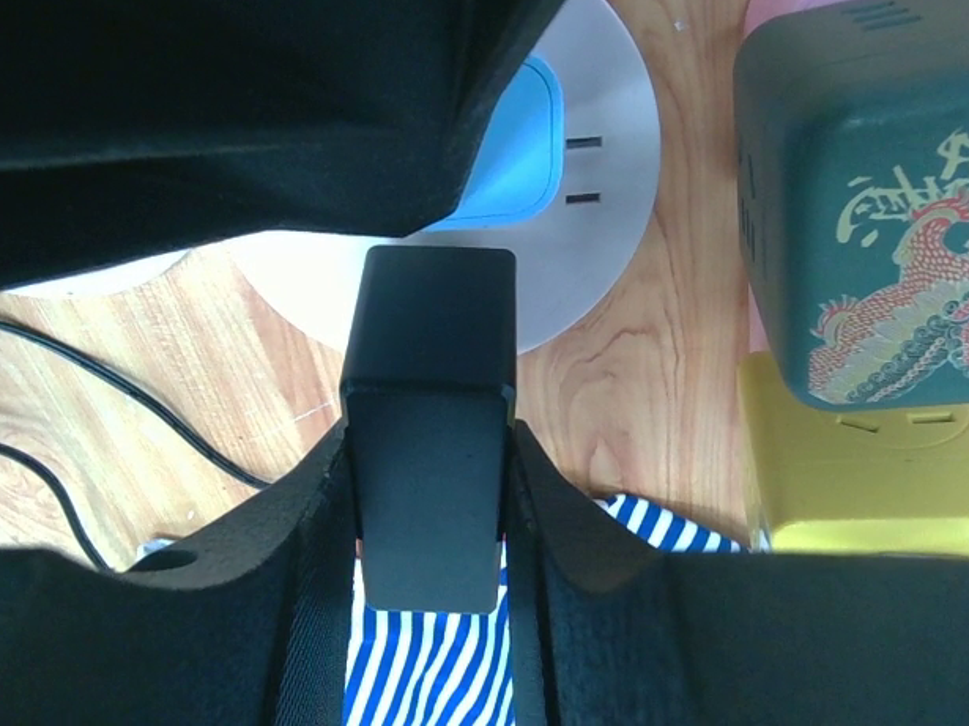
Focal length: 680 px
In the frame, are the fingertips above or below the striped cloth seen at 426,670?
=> In the frame, the fingertips are above the striped cloth seen at 426,670.
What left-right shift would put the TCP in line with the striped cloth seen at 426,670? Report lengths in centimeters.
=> The off-center distance of the striped cloth seen at 426,670 from the gripper centerline is 0.9cm left.
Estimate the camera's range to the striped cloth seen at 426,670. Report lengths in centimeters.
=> The distance from the camera to the striped cloth seen at 426,670 comes out to 27.5cm.
